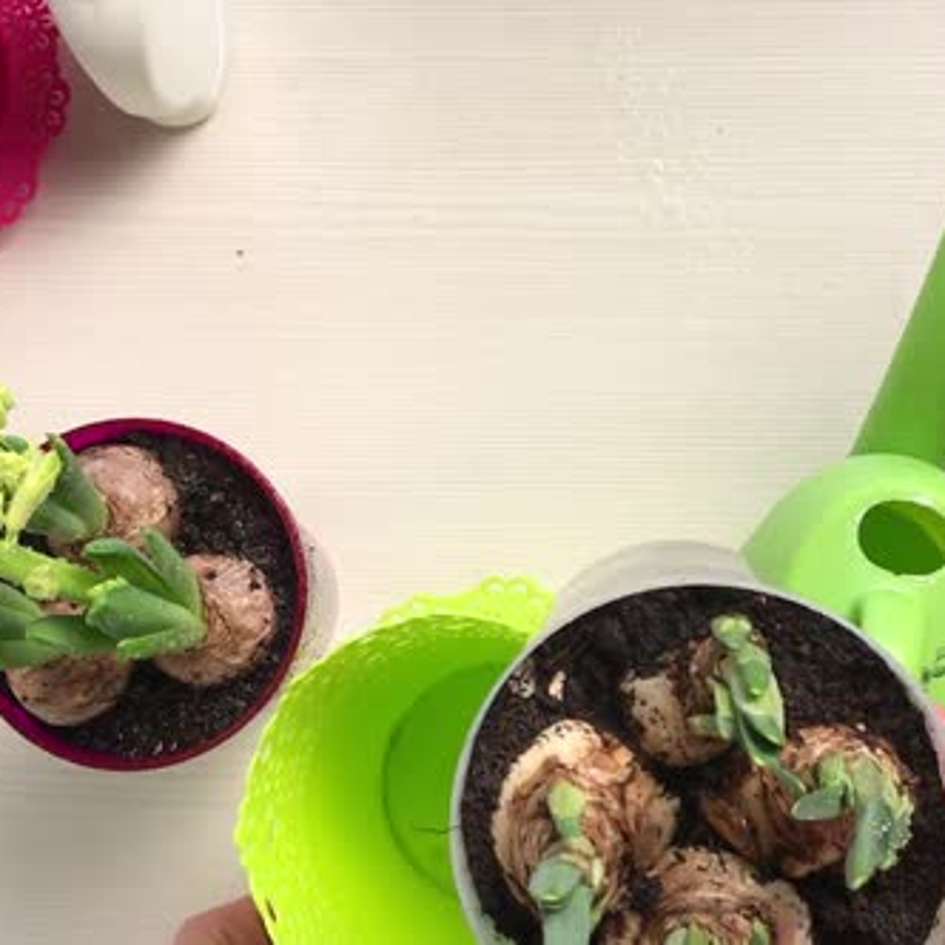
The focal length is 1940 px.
(1) How far away does the spot at (539,715) sit from the point where this was shot (cm)?
Solution: 66.9
(2) How far away does the pink plastic pot located at (268,690) sit from the point where this was shot (cm)?
Solution: 79.9
(3) How far away does the spot at (627,732) sit from the point where this was shot (cm)?
Solution: 67.5
(4) How far away does the spot at (516,149) sit from the point where this was shot (cm)?
Solution: 93.3
(5) How far away does the spot at (724,422) sit from the point where this was shot (cm)?
Solution: 91.0
